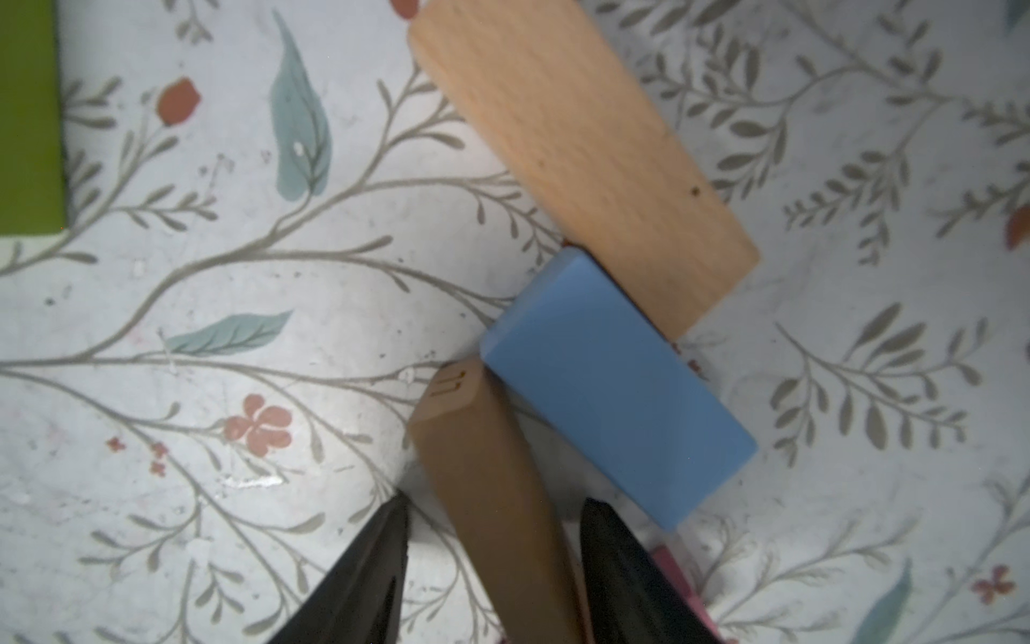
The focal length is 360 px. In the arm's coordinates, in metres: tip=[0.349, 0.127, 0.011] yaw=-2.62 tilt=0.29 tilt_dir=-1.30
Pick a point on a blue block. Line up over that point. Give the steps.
Blue block: at (574, 347)
Where the gripper would land: (500, 510)
Offset right in the image ≈ 0.014 m
Offset up in the image ≈ 0.048 m
Image right, in the arm's axes = (cos(yaw), sin(yaw)) = (cos(-2.62), sin(-2.62)) = (-0.867, -0.498)
Image up, in the arm's axes = (-sin(yaw), cos(yaw)) = (0.498, -0.867)
Move = offset right · image right + offset up · image up = 0.014 · (-0.867, -0.498) + 0.048 · (0.498, -0.867) = (0.012, -0.049) m
Goal = tip + move = (0.349, 0.127) + (0.012, -0.049) = (0.361, 0.078) m
Distance to move = √(0.012² + (-0.049)²) = 0.050 m
Lined up before the move (within 0.02 m)? 0.050 ≥ 0.02, so no
